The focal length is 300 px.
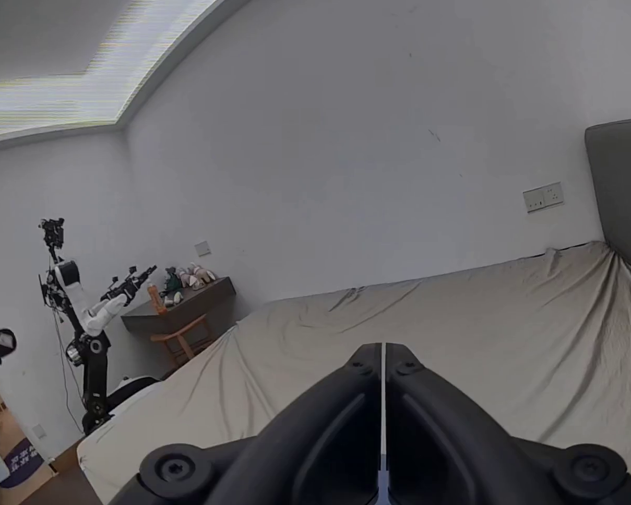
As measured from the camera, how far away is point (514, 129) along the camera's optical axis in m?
0.963

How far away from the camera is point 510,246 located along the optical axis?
3.723 feet

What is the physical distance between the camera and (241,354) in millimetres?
1342

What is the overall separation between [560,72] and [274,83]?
4.739 ft

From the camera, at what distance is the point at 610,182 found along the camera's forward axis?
0.652m

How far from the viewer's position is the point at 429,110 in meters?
1.127

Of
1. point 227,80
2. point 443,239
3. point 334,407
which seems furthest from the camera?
point 227,80

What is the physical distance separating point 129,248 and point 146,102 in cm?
141.5

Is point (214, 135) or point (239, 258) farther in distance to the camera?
point (239, 258)

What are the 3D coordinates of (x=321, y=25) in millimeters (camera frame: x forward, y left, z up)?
(1239, 28, 1153)

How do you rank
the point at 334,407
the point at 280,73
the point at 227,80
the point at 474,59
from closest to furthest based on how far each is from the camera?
the point at 334,407, the point at 474,59, the point at 280,73, the point at 227,80

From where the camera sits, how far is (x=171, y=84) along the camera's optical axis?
194.5 centimetres

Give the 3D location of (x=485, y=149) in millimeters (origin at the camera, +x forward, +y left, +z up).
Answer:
(1058, -710, 439)

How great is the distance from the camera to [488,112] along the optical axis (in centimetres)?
99.7

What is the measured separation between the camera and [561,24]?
2.178 ft

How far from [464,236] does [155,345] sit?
2534 mm

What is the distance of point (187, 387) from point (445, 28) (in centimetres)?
193.9

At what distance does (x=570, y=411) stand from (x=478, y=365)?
299 mm

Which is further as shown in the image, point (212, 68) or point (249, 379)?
point (212, 68)

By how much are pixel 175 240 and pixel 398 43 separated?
2.242 metres

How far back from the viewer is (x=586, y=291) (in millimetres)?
666

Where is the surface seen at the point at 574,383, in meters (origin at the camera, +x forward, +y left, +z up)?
(0.433, -0.536, -0.310)

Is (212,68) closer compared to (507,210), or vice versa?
(507,210)
